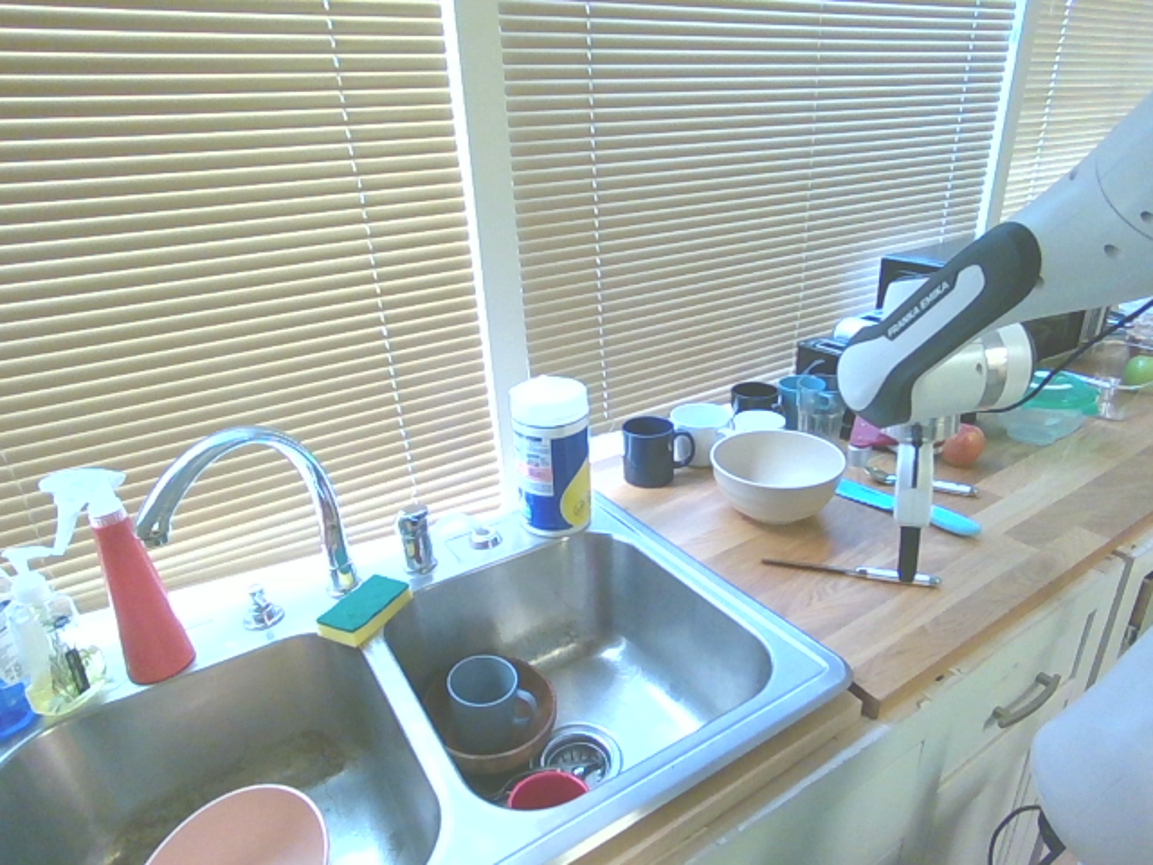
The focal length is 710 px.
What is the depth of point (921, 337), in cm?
59.6
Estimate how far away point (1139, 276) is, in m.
0.470
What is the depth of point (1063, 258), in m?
0.489
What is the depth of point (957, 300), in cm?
55.5
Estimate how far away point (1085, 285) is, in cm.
49.0
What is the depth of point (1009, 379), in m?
0.660
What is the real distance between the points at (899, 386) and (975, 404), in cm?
9.6
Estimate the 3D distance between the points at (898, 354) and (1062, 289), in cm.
14.3
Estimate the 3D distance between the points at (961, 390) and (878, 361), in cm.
8.5
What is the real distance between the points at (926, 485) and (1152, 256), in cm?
33.2
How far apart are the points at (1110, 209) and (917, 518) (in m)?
0.379
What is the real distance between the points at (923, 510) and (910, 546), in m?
0.081
